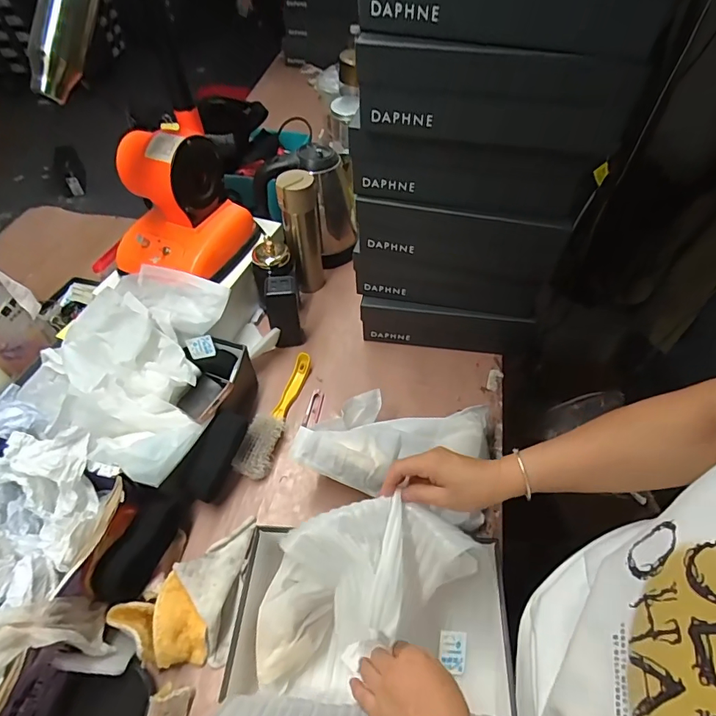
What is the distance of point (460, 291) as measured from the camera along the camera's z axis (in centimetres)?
72.8

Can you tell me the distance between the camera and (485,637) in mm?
519

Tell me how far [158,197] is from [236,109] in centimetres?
31.4

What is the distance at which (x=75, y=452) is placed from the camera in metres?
0.533

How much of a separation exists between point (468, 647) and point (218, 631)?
0.303 metres

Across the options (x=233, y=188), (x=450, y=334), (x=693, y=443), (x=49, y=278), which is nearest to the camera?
(x=693, y=443)

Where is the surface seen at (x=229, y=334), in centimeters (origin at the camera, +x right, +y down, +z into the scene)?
(-24.7, -4.5, 87.4)

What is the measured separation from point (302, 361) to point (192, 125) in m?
0.414

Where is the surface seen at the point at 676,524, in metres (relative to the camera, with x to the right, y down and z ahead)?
(0.189, 0.099, 0.258)

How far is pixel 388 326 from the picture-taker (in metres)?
0.811

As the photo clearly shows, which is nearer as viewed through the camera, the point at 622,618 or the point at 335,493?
the point at 622,618

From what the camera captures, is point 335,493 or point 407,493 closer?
point 407,493

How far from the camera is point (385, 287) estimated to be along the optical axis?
766mm

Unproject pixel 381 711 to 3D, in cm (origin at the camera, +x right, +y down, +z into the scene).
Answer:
(2.3, 33.4, 41.8)

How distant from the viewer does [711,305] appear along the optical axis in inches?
31.35

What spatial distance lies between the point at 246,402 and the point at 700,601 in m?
0.638

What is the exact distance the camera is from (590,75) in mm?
453

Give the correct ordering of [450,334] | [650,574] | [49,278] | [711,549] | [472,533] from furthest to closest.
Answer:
[49,278] > [450,334] > [472,533] > [650,574] > [711,549]

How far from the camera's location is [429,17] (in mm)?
460

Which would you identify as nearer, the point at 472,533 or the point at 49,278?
the point at 472,533

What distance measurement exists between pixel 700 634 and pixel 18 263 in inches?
53.28

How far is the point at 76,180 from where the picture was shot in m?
2.256

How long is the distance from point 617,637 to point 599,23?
1.756ft
